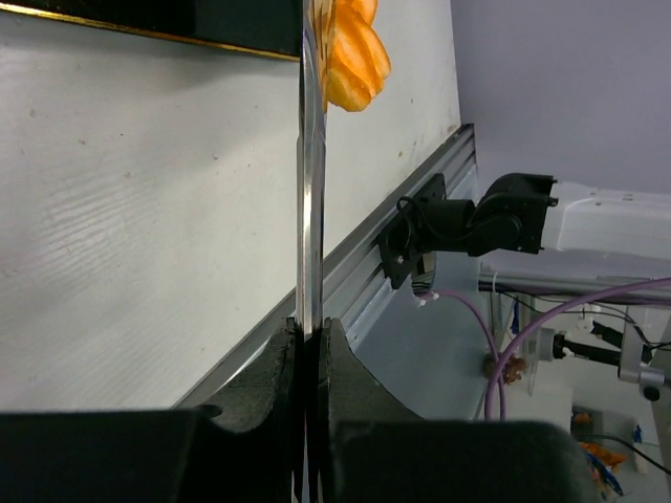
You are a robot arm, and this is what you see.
<question>Find the difference in distance from the camera, the spot at <544, 326> versus the spot at <261, 66>. A rough figure will do.</question>
<answer>Approximately 111 cm</answer>
<question>For this image, is the spot at <634, 308> less than 50 cm away from the camera?</question>
<answer>Nope</answer>
<question>Tell me the distance between the spot at <544, 326> and the spot at <261, 66>. A rough figure will do.</question>
<answer>Approximately 138 cm</answer>
<question>Any idea how far the spot at <414, 221> is from the spot at <634, 308>? A rough figure will do.</question>
<answer>Approximately 50 cm</answer>
<question>Which of the spot at <414, 221> and the spot at <90, 147> is the camera farther from?</question>
<answer>The spot at <414, 221></answer>
<question>The spot at <151, 319> — depth? A rough figure will do.</question>
<answer>Approximately 21 cm</answer>
